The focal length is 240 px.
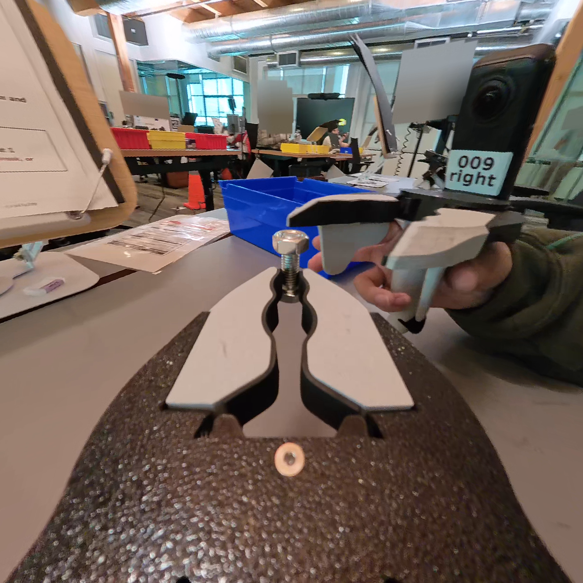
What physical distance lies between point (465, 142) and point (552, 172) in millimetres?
6197

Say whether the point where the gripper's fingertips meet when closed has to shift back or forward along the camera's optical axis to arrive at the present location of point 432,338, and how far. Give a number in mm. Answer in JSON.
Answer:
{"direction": "forward", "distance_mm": 127}

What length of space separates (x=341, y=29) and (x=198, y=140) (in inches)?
204.00

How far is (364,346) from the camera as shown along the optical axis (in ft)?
0.262

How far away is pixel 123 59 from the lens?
499.8 centimetres

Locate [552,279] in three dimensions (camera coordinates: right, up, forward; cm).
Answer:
(19.8, 0.9, 18.6)

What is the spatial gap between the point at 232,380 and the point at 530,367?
290 mm

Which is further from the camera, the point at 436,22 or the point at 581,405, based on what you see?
the point at 436,22

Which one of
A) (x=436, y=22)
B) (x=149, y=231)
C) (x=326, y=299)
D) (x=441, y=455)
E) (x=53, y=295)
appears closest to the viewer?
(x=441, y=455)

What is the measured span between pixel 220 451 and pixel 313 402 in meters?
0.031

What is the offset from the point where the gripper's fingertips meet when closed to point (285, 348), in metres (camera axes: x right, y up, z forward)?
(-0.006, -0.068, 0.102)

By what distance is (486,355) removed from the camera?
0.823 ft

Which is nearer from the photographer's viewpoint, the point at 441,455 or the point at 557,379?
the point at 441,455

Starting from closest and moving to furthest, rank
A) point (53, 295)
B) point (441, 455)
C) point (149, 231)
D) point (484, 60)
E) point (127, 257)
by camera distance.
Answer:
point (441, 455), point (484, 60), point (53, 295), point (127, 257), point (149, 231)

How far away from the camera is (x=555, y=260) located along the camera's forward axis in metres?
0.185

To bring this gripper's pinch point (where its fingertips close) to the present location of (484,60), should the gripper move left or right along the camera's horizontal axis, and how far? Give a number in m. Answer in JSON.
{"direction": "right", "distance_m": 0.120}

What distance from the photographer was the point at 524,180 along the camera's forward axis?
4.209 meters

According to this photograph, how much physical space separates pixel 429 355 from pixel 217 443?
0.826 ft

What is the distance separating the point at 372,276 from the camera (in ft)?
0.673

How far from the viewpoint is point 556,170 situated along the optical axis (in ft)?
13.611

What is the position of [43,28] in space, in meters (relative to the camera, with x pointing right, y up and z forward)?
(-0.249, 0.264, 0.245)

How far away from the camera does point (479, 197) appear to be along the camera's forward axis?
6.84 inches

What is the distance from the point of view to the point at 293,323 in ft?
0.918

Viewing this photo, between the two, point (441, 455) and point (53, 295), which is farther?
point (53, 295)

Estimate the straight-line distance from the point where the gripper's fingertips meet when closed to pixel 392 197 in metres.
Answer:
0.107

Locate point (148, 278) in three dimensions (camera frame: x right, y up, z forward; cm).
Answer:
(-20.3, 1.9, 34.6)

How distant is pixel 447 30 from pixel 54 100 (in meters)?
6.744
